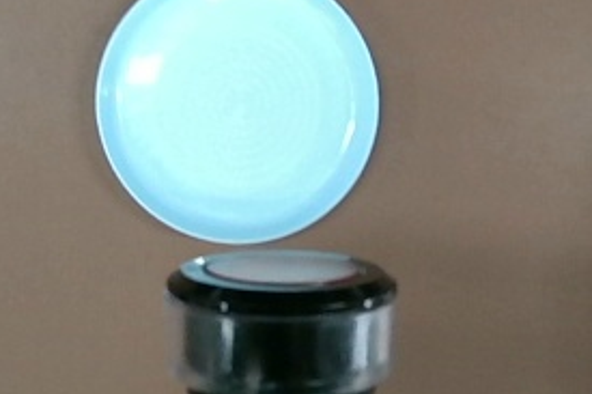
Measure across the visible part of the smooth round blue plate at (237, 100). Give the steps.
Actual span ~ 18.9 cm
Edges: (95, 103), (379, 103)
Apparent span = 379 - 95 = 284 px
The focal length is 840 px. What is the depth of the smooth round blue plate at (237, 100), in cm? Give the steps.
Depth = focal length * actual span / apparent span = 840 * 18.9 / 284 = 55.9 cm
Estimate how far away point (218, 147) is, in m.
0.565
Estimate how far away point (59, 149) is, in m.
0.555
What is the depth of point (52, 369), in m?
0.559
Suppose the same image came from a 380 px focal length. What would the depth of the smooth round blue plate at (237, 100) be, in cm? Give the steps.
Depth = focal length * actual span / apparent span = 380 * 18.9 / 284 = 25.3 cm
